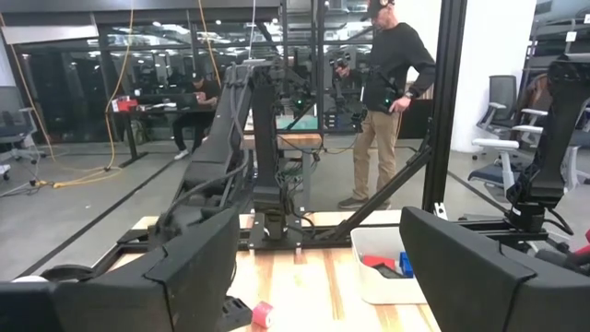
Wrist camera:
Let me know the depth of the surface at [458, 306]. Answer in a sentence.
Along the camera's viewing axis, the surface at [458, 306] is 8 centimeters out.
Estimate the depth separation of the surface at [531, 65] relative to the surface at [112, 209]. Answer in a sentence.
Behind the surface at [112, 209], at a greater camera distance, sits the surface at [531, 65], by 67 centimeters.
How far does the surface at [475, 266] lie from the point of view of this shot? Answer in a sentence.
Relative to the camera, the surface at [475, 266] sits at a depth of 7 centimeters.
the depth at the surface at [125, 134]? Answer in a sentence.
From where the picture was taken, the surface at [125, 134] is about 465 centimeters away.
What's the range from the camera to the surface at [147, 67]? Answer in a sentence.
The surface at [147, 67] appears at a camera distance of 434 centimeters.
What's the straight distance from the surface at [125, 134] over to the surface at [476, 124]? Answer in a sentence.
The vector from the surface at [125, 134] to the surface at [476, 124] has a length of 513 centimeters.
Range to the surface at [476, 124]? Answer in a sentence.
The distance from the camera to the surface at [476, 124] is 396 centimeters.
